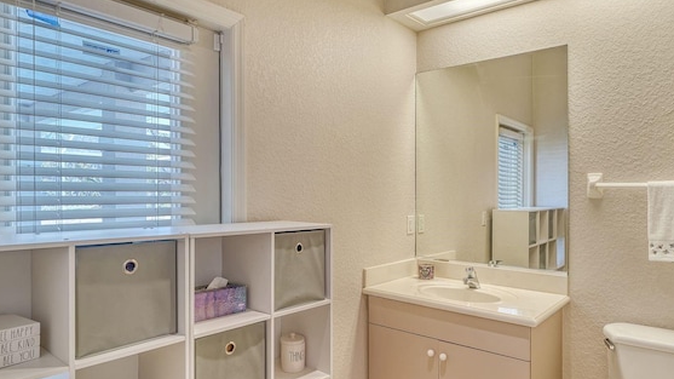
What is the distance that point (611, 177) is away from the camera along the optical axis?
6.74ft

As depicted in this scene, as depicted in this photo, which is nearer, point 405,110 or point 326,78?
point 326,78

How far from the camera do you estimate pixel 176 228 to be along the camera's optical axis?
1439 millimetres

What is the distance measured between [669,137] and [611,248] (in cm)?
55

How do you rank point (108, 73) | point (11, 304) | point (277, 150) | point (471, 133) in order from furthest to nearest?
point (471, 133) > point (277, 150) > point (108, 73) > point (11, 304)

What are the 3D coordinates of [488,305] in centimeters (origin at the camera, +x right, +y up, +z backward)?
(68, -52, -195)

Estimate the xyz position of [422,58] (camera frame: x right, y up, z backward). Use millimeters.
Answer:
(534, 812, -2715)

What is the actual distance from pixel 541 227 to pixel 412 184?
78 cm

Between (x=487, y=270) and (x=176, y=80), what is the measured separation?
1855 mm

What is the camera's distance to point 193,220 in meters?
1.69

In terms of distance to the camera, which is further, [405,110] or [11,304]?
[405,110]

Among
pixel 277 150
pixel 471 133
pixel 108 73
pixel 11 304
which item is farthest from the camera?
pixel 471 133

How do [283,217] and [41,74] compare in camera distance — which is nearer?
[41,74]

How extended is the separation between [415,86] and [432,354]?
1576mm

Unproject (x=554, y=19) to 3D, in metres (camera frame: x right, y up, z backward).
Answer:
(1.12, 0.87, -2.24)

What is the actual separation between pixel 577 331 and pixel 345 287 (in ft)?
3.81

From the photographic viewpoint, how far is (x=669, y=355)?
1703 mm

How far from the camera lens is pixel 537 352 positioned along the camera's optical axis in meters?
1.84

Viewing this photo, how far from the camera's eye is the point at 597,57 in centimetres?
211

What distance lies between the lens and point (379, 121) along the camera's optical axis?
8.02 feet

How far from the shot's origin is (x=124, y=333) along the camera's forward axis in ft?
3.97

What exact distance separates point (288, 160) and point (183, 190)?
48 cm

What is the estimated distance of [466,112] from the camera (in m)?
2.55
